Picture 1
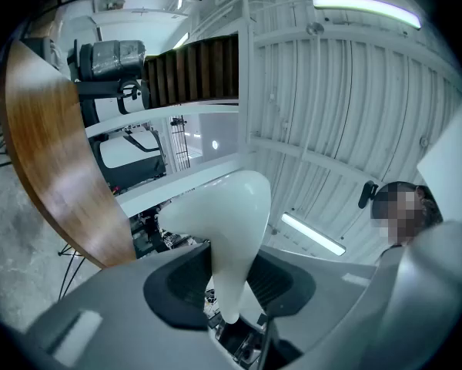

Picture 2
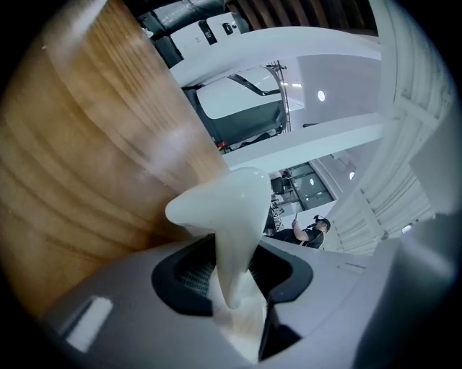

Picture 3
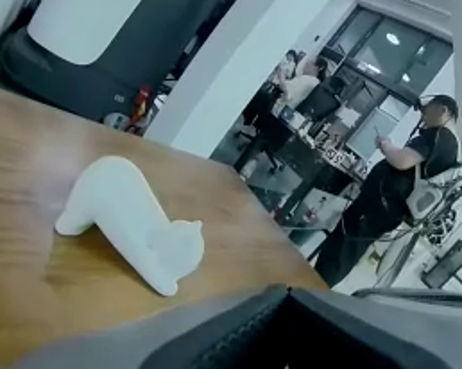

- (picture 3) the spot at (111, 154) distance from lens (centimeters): 43
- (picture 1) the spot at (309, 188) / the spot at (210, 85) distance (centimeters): 257
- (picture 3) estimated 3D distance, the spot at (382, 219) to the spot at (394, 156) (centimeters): 34
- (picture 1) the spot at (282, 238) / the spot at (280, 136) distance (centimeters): 220
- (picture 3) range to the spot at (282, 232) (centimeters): 59
